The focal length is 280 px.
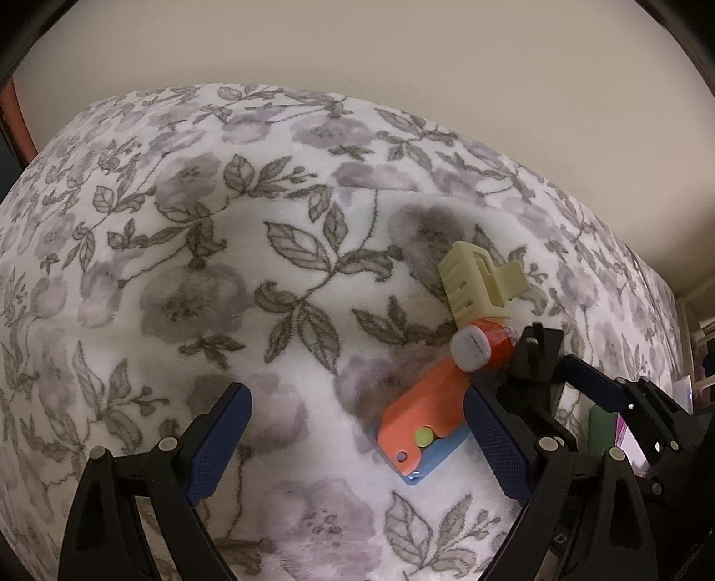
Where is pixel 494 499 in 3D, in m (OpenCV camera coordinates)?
(0.085, 0.126, 0.120)

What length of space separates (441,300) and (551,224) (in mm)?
176

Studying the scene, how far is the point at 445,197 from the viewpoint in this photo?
19.9 centimetres

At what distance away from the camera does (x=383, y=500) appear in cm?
11.6

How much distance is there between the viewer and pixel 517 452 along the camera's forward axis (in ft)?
0.208

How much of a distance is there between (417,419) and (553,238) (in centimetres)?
22.5

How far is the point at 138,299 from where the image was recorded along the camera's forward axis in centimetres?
14.0

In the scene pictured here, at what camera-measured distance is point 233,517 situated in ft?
0.322

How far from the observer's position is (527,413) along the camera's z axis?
0.339 feet

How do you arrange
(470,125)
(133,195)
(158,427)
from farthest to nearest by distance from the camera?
(470,125) → (133,195) → (158,427)

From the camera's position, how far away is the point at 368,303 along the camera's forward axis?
0.163 metres

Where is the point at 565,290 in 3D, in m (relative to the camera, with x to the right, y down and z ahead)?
(0.183, -0.003, 0.197)

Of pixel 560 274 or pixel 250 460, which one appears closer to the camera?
pixel 250 460

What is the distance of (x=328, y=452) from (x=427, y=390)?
0.196 feet

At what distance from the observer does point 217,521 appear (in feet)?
0.312

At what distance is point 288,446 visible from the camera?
0.122 meters

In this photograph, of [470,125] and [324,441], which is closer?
[324,441]

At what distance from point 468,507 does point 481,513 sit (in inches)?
0.50

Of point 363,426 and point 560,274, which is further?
point 560,274

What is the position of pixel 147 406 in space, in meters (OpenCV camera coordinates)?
(-0.119, 0.063, 0.114)

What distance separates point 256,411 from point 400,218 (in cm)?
15.4

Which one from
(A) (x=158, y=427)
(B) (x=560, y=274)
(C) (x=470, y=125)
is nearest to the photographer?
(A) (x=158, y=427)

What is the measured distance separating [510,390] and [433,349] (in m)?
0.053
